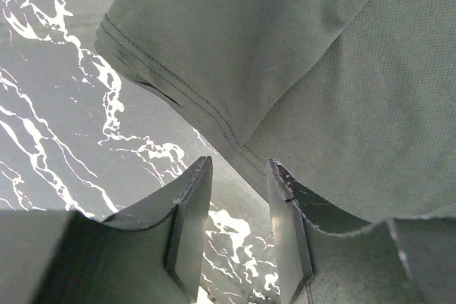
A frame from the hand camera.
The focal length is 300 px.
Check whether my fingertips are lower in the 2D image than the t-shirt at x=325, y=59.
Yes.
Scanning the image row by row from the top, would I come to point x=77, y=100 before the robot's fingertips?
Yes.
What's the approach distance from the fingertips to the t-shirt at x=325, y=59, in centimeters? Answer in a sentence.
Along the gripper's pointing direction, the t-shirt at x=325, y=59 lies ahead of the fingertips by 5.8 centimeters.
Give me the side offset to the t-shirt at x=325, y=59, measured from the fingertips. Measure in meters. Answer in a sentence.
I need to move sideways to line up with the t-shirt at x=325, y=59, and the move is 0.049 meters right.
